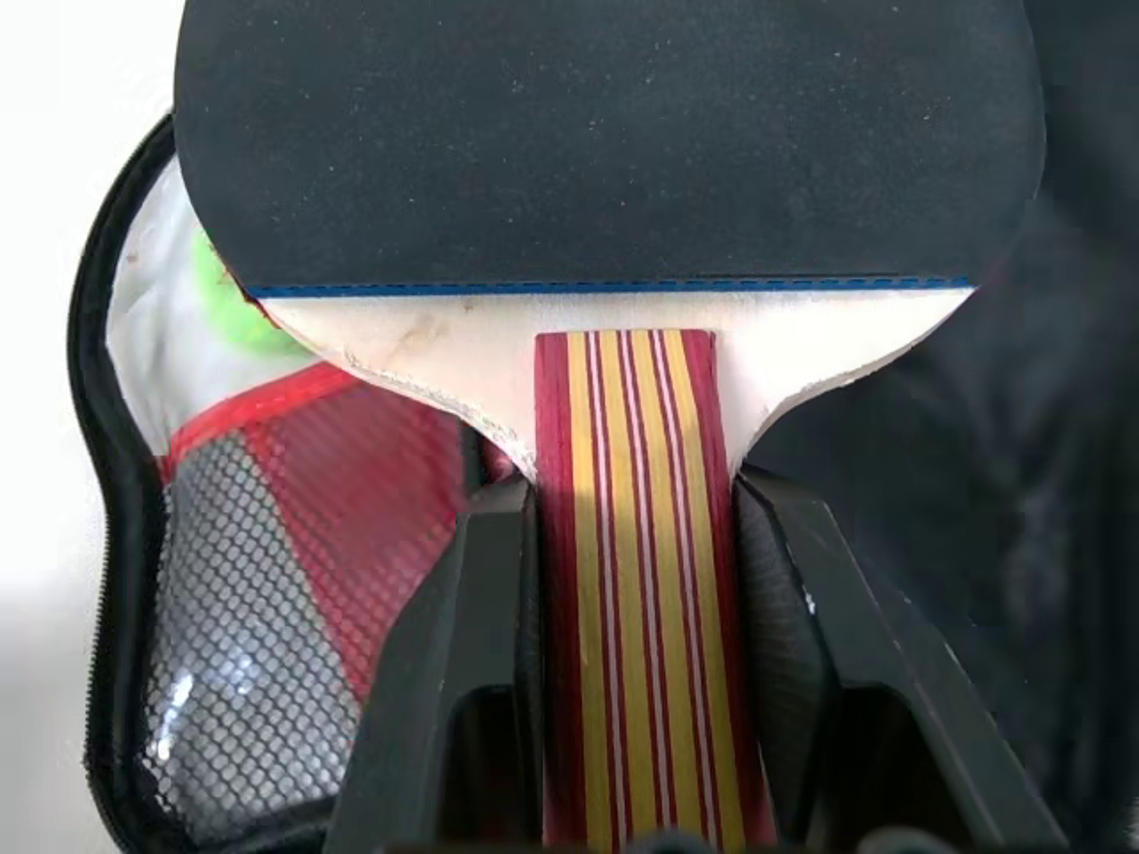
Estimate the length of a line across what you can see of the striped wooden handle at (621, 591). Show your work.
True size ~ 2.2 cm
Opposite edges: (547, 595), (736, 586)
Size in pixels = sqrt((736 - 547)**2 + (595 - 586)**2) = 189 px
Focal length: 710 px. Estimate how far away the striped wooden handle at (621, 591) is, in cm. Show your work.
Distance = focal length * true size / size in pixels = 710 * 2.2 / 189 = 8.3 cm
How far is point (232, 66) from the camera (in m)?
0.11
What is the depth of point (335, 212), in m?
0.10
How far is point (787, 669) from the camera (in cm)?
6.7
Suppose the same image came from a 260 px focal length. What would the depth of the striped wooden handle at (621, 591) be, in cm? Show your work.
Distance = focal length * true size / size in pixels = 260 * 2.2 / 189 = 3.0 cm
